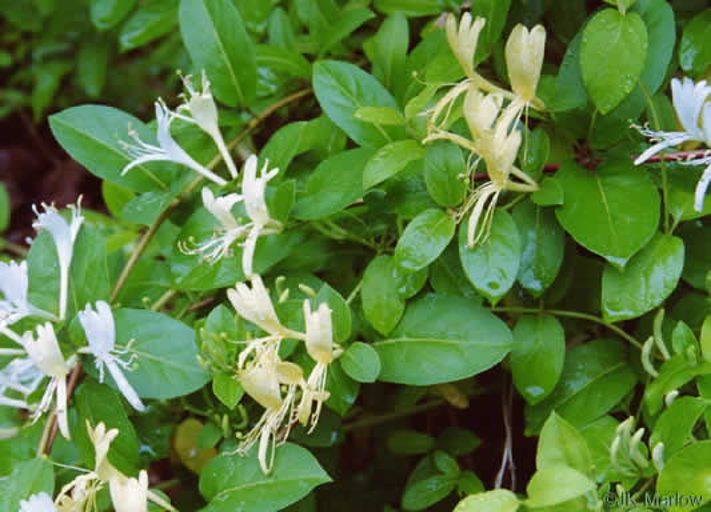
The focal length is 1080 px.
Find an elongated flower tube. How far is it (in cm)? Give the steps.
Pixel: (322, 359)
Edges: (310, 431), (322, 303)
Apparent size = sqrt((322 - 310)**2 + (431 - 303)**2) = 129 px
Real size ~ 4.0 cm
Depth = focal length * real size / apparent size = 1080 * 4.0 / 129 = 33.5 cm
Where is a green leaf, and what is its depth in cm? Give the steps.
Pixel: (442, 342)
Edges: (380, 356), (506, 327)
Apparent size = sqrt((506 - 380)**2 + (356 - 327)**2) = 129 px
Real size ~ 4.2 cm
Depth = focal length * real size / apparent size = 1080 * 4.2 / 129 = 35.2 cm
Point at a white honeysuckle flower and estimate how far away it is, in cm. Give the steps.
Pixel: (271, 400)
Edges: (264, 474), (275, 346)
Apparent size = sqrt((275 - 264)**2 + (474 - 346)**2) = 128 px
Real size ~ 4.0 cm
Depth = focal length * real size / apparent size = 1080 * 4.0 / 128 = 33.8 cm
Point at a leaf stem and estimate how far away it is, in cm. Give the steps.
Pixel: (572, 316)
Edges: (492, 308), (640, 343)
Apparent size = sqrt((640 - 492)**2 + (343 - 308)**2) = 152 px
Real size ~ 5.4 cm
Depth = focal length * real size / apparent size = 1080 * 5.4 / 152 = 38.4 cm
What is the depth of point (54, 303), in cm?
39.0
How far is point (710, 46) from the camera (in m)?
0.380
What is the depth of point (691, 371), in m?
0.343
